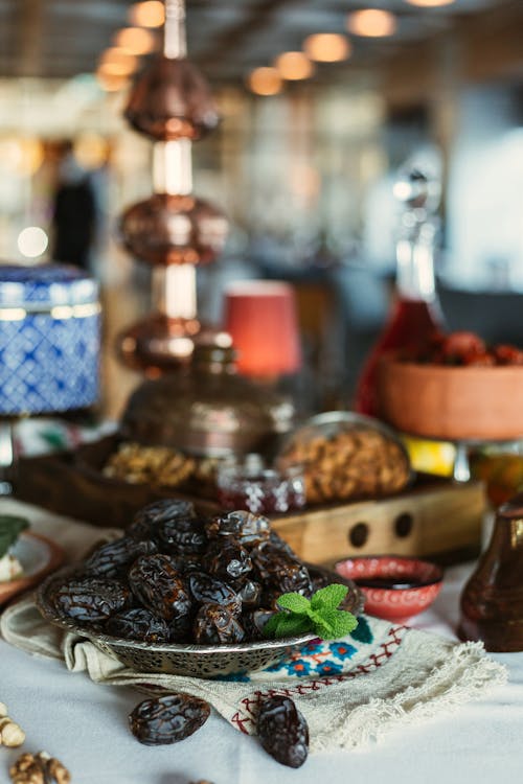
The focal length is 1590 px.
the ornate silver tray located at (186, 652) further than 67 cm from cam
yes

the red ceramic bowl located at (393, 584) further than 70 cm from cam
yes

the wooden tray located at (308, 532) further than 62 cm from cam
yes

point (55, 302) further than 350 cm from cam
no

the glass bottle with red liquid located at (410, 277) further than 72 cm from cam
yes

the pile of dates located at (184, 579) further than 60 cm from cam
yes

